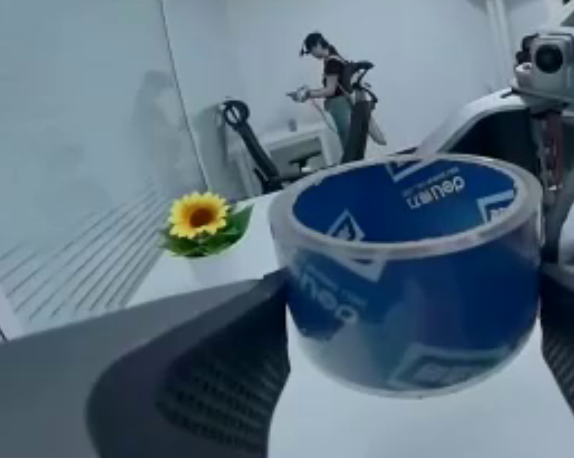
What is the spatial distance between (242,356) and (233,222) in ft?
1.718

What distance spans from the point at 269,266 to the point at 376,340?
620 mm

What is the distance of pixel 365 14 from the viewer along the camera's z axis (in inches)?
123.52

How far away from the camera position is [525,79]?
6.25 inches

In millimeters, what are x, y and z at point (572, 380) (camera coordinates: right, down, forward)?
(67, 47, 70)

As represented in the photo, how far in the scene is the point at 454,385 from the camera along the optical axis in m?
0.109

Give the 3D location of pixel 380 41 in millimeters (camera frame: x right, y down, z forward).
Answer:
(959, -2057, 3246)

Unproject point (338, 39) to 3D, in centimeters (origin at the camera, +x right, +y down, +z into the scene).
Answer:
(46.3, -202.8, 325.8)

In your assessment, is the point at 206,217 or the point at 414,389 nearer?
the point at 414,389

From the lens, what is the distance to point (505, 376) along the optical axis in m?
0.294

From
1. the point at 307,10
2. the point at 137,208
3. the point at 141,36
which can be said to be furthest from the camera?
the point at 307,10

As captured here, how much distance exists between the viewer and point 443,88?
342.0 cm

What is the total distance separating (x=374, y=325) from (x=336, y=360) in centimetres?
1.8

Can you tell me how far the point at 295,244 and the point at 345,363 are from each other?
0.121 feet

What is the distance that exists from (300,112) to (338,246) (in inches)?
145.39

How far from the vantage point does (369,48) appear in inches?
129.18

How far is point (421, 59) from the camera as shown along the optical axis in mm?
3298

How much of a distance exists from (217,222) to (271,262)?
7.02 inches

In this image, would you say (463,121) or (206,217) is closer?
(463,121)

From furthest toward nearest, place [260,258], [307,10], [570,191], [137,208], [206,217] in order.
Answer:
[307,10]
[137,208]
[260,258]
[206,217]
[570,191]

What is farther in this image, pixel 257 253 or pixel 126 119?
pixel 126 119

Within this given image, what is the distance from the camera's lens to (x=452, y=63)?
10.822 ft

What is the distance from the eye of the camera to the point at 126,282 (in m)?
0.773
